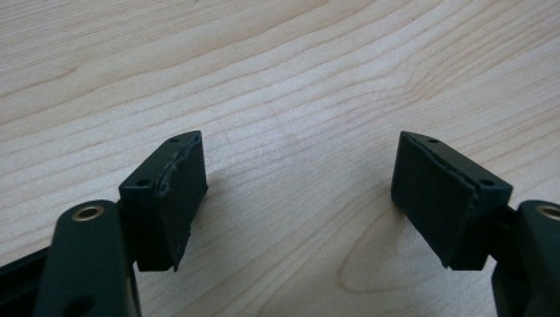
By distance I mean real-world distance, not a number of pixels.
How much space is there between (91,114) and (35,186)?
34 millimetres

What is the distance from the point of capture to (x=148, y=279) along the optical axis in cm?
9.2

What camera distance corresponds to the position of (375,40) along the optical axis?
0.454ft

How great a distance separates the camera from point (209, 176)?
0.353ft

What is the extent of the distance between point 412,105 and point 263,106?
0.064 m

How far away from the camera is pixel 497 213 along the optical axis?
0.064 metres

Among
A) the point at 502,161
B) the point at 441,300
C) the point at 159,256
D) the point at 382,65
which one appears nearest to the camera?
the point at 159,256

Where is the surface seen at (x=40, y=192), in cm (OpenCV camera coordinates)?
(-8.8, 1.2, 10.4)

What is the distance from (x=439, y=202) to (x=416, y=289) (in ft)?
0.119

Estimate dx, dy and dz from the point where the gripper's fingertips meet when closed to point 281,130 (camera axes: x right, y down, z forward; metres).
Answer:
(-0.004, -0.007, 0.009)

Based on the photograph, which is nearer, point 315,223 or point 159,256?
point 159,256

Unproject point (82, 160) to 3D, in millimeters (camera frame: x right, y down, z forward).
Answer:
(-76, 1, 110)

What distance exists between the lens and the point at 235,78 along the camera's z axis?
0.127m

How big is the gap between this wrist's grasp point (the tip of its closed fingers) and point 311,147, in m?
0.009

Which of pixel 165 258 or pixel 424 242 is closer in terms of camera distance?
pixel 165 258

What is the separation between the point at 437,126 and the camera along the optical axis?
11.8 cm

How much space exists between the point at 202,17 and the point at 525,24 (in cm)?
16.3

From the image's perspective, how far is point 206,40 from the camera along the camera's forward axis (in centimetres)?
13.7

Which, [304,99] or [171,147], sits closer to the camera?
[171,147]

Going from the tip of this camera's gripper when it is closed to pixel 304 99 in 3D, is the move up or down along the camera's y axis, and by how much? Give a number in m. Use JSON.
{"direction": "up", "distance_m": 0.021}

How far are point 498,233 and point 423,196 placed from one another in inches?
0.74

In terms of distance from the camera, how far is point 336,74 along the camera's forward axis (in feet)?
0.423

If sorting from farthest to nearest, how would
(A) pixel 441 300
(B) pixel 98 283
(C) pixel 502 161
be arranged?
(C) pixel 502 161 → (A) pixel 441 300 → (B) pixel 98 283

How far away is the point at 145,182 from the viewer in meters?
0.066

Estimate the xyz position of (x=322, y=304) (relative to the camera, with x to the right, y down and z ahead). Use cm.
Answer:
(1.3, 4.6, 9.0)

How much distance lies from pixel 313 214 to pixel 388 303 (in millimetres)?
36

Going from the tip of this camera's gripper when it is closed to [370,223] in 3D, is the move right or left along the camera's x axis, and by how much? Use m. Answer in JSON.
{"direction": "right", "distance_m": 0.027}
